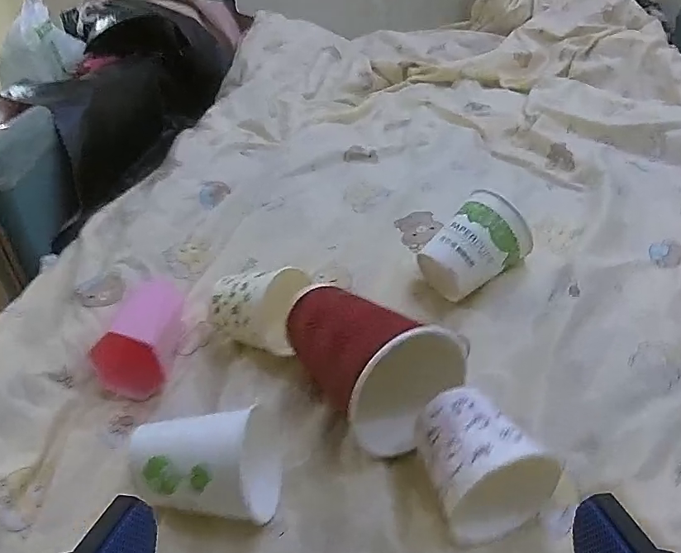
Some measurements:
* **deeper object, point <625, 526> vs point <679, 459>:** point <679, 459>
* **point <248, 165> depth value:** 673 mm
* **spatial distance point <397, 237> to point <640, 369>:** 264 mm
* **shallower of point <297, 431> and point <460, 413>:** point <460, 413>
